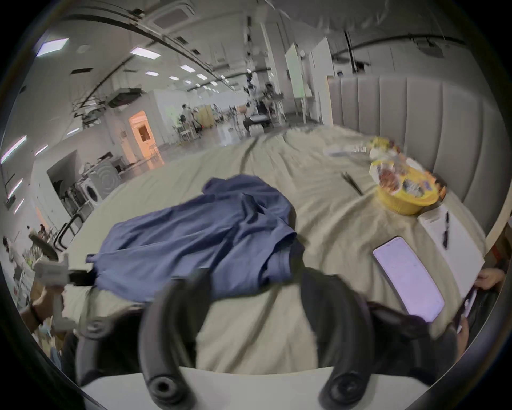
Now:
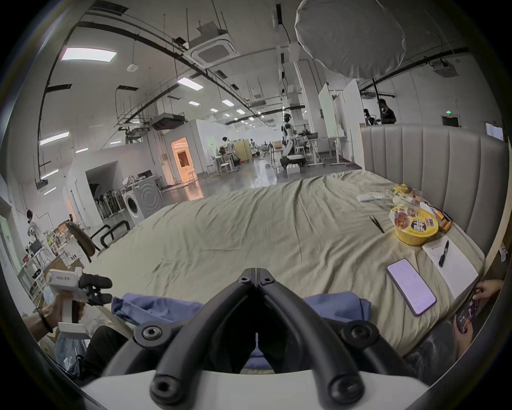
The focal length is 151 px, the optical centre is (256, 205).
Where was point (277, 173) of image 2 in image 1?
[240, 135]
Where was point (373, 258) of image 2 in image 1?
[351, 235]
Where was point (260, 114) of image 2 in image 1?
[224, 78]
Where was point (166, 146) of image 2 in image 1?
[124, 123]
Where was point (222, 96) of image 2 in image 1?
[181, 62]
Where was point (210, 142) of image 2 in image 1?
[170, 111]
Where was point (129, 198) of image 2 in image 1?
[87, 187]
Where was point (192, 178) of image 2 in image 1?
[154, 152]
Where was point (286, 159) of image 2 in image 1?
[248, 120]
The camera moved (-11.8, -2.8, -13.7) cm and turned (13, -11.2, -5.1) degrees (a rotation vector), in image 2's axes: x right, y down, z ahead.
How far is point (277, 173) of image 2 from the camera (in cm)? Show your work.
Same point in image 1: (240, 135)
Lens distortion: small
With the camera's turn undone = (240, 135) rotated by (-13, 11.2, 5.1) degrees = (274, 173)
Parallax in x = 274 - 277 = -3 px, too small to triangulate
Depth by eye: about 408.3 cm
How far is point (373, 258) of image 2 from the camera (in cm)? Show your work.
Same point in image 1: (351, 235)
Lens distortion: too large to triangulate
Depth by eye: about 31.4 cm
